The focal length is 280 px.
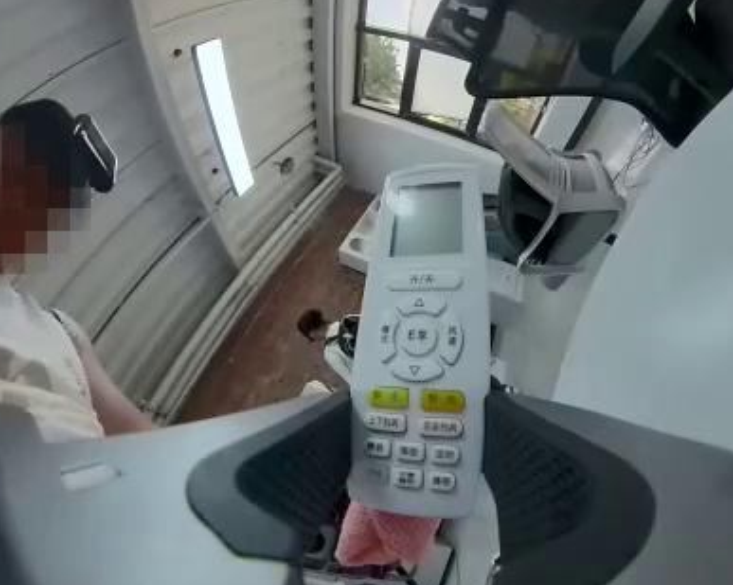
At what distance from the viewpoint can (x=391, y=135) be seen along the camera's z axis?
11.262 ft

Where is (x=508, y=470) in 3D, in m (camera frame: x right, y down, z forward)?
(0.040, 0.055, 0.074)

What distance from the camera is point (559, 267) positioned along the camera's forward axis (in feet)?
3.057

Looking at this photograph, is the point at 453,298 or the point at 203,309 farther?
the point at 203,309

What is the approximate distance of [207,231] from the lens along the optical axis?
9.246 feet

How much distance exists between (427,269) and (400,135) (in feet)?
12.720

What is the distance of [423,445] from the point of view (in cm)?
9.0

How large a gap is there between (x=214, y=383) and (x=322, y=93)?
368.9 centimetres

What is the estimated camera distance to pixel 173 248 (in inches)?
96.47

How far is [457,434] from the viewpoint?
0.087 m

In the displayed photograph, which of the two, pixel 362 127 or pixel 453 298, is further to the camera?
pixel 362 127

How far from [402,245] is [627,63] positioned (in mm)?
454

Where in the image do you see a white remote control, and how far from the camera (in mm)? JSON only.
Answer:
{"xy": [415, 347], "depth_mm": 97}

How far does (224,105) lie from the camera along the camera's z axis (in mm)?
1794

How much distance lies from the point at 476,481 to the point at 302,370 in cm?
323.3

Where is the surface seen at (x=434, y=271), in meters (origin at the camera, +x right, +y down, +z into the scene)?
(0.024, -0.007, 0.101)

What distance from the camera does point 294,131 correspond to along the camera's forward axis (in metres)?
3.391

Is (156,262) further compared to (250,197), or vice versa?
(250,197)
